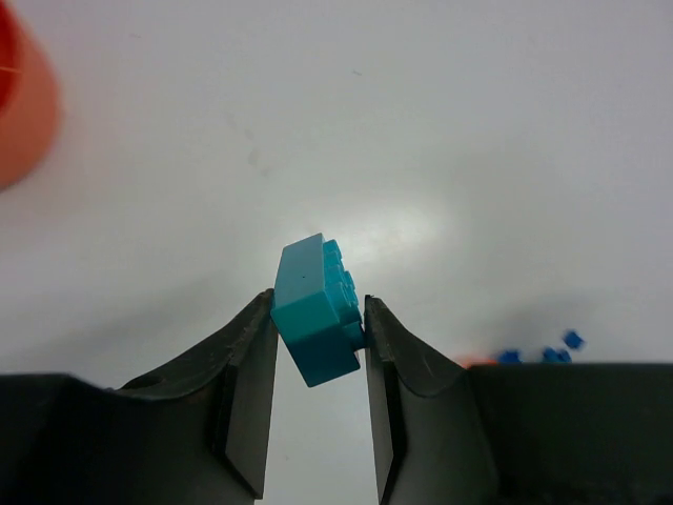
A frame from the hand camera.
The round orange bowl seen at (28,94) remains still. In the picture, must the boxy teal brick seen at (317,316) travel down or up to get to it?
Up
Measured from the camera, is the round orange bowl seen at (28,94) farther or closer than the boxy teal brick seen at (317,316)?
Farther
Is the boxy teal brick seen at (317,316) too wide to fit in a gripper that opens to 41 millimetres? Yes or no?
No
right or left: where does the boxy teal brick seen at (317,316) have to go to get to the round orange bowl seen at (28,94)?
Left
